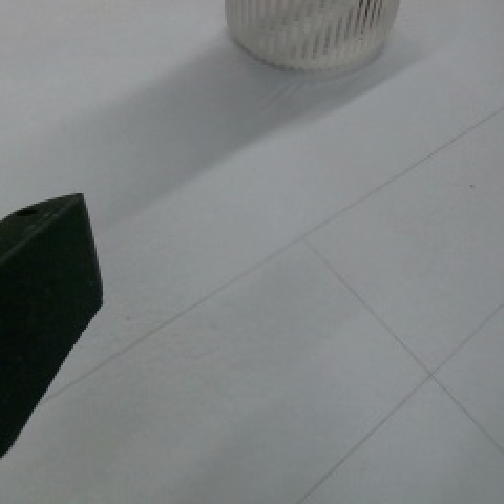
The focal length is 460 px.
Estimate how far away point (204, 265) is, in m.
0.224
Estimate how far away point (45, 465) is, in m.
0.170
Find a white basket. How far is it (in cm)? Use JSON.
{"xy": [301, 34], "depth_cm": 28.3}
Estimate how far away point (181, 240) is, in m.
0.230
